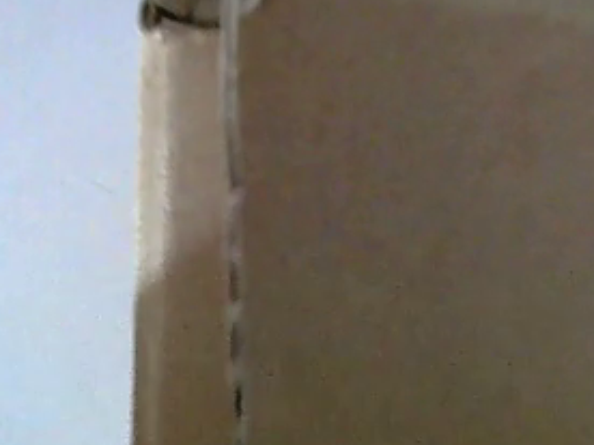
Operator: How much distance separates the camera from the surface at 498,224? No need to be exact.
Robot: It's roughly 3 inches from the lens.
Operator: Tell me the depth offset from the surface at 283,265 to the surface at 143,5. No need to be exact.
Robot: Looks like 6 inches.
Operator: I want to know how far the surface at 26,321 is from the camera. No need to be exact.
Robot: It's 9 inches away.
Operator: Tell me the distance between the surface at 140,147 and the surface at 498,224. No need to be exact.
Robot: Close to 7 inches.
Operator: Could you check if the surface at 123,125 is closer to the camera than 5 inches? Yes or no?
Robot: No
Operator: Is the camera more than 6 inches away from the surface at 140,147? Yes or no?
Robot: Yes
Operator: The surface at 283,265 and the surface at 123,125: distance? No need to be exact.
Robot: Straight line: 7 inches.
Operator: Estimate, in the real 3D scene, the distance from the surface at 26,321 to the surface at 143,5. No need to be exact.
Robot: That's roughly 4 inches.
